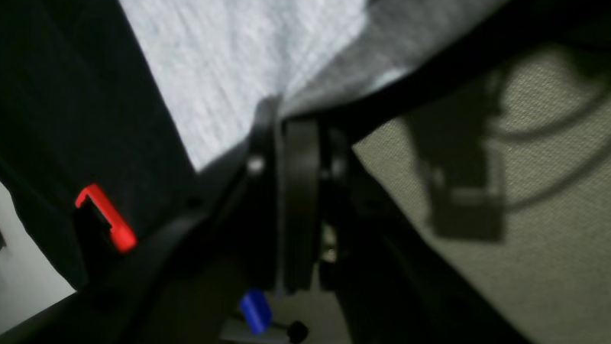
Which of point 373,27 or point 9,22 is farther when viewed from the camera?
point 9,22

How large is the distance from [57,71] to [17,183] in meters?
0.166

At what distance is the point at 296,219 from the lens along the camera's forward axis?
3.82 inches

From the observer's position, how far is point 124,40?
8.24 inches

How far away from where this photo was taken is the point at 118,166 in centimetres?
26.9

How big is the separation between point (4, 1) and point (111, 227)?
0.161 meters

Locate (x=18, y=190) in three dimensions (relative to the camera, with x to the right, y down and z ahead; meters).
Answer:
(-0.262, 0.017, 0.369)

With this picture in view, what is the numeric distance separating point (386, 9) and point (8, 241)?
1.608 ft

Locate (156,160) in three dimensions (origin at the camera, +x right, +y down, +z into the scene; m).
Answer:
(-0.088, -0.007, 0.242)

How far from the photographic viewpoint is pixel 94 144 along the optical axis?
0.273m

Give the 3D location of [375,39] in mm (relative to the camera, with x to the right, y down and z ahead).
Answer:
(19, -37, 116)

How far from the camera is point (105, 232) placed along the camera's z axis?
29.9 centimetres

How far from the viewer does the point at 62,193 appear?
0.328 meters

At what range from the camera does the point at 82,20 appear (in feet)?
0.728

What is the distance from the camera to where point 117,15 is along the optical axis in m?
0.203

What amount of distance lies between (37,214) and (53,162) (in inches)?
3.52

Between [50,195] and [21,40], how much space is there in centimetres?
13.4

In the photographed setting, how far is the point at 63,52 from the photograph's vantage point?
24.4cm

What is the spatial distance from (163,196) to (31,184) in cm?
17.5

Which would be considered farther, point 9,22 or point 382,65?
point 9,22
